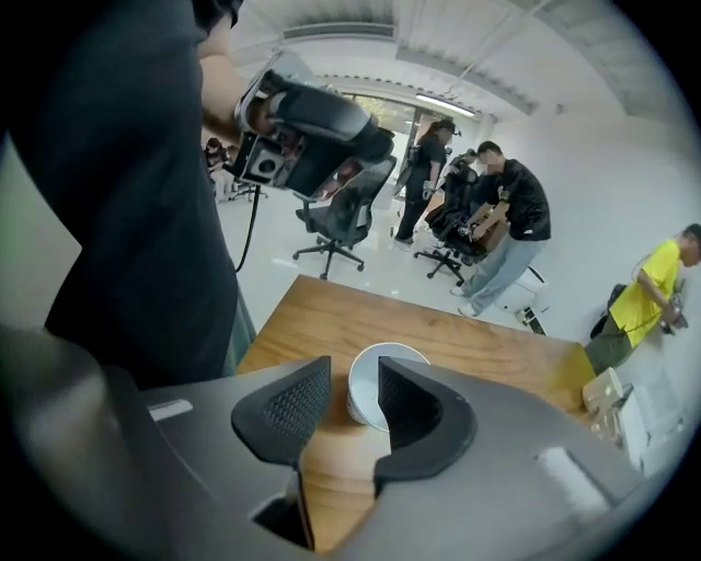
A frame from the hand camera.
Input: I want to know how far the spot at pixel (289, 263) is from the camera. No need to be exact.
Output: 1.5 m
Input: If I'm looking through this camera, how far away is the spot at pixel (265, 231)? No need to be exact.
Output: 1.8 m
Input: Guess how far the spot at pixel (312, 295) is from the lens. No need to be exact.
Output: 0.3 m
Input: How far away from the viewer does the spot at pixel (256, 239) sit? No need to be exact.
Output: 1.7 m
